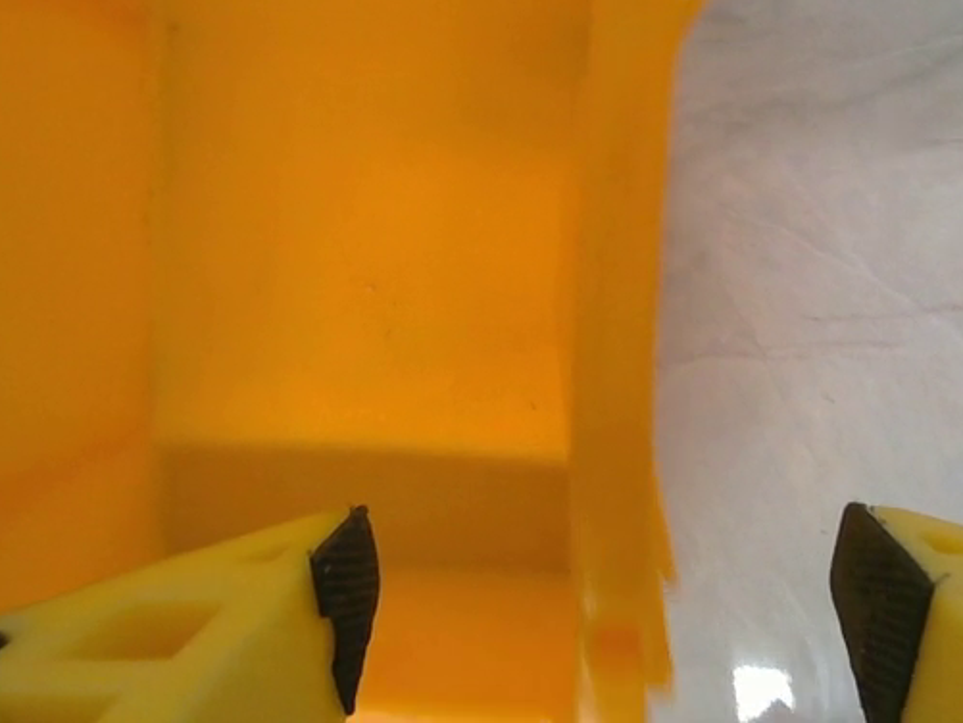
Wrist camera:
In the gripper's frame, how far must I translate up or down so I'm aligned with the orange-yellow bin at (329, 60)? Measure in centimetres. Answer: 4.0 up
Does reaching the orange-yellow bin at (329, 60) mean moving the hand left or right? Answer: left
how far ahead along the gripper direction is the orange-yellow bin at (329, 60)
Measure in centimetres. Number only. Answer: 9.7
